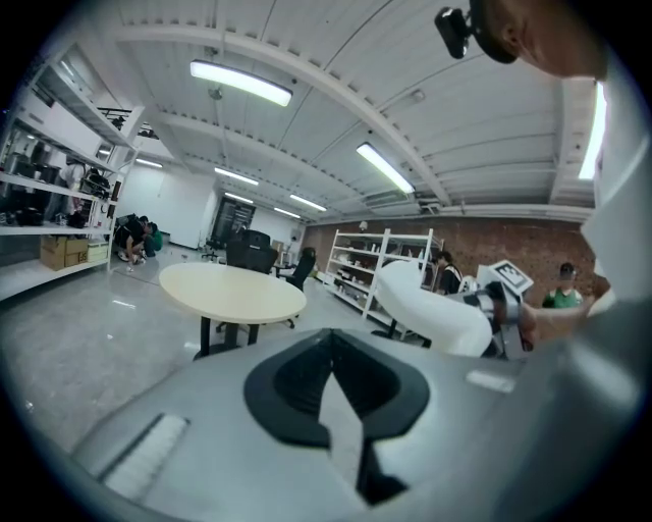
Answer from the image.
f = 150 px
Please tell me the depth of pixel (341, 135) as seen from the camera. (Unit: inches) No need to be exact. Estimated at 73 in.
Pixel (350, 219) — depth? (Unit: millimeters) 4805 mm, roughly.
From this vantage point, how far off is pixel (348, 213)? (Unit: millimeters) Looks like 4940 mm.
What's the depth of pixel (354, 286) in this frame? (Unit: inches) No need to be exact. About 151 in.
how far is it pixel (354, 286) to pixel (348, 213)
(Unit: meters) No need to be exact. Around 2.44 m, point to point.
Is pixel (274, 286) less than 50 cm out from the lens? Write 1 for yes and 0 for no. 0
